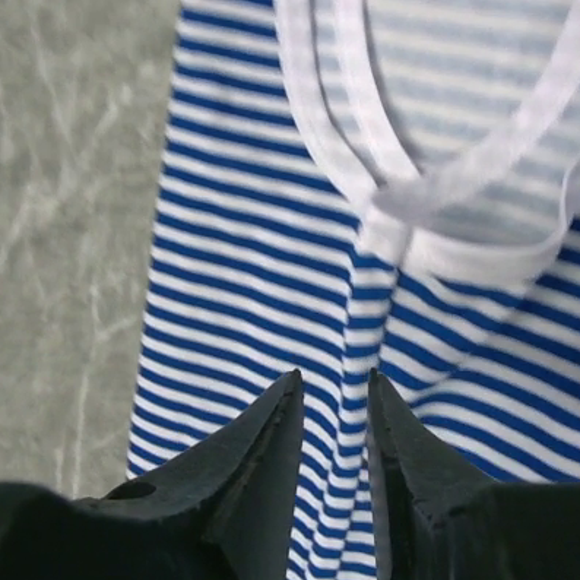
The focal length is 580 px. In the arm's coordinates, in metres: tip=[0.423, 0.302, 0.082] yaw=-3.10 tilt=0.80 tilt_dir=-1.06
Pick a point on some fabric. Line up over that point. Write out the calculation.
Fabric: at (431, 190)
Going straight down, the gripper lands at: (410, 341)
Gap right in the picture ≈ 0.005 m
Gap up in the picture ≈ 0.052 m
Picture right, in the arm's axes = (cos(yaw), sin(yaw)) = (cos(-3.10), sin(-3.10)) = (-0.999, -0.042)
Picture up, in the arm's axes = (-sin(yaw), cos(yaw)) = (0.042, -0.999)
Move = gap right × picture right + gap up × picture up = 0.005 × (-0.999, -0.042) + 0.052 × (0.042, -0.999) = (-0.003, -0.052) m
Goal = tip + move = (0.423, 0.302) + (-0.003, -0.052) = (0.420, 0.250) m
Length of the move = √((-0.003)² + (-0.052)²) = 0.052 m
Lined up before moving (within 0.02 m)? 0.052 ≥ 0.02, so no
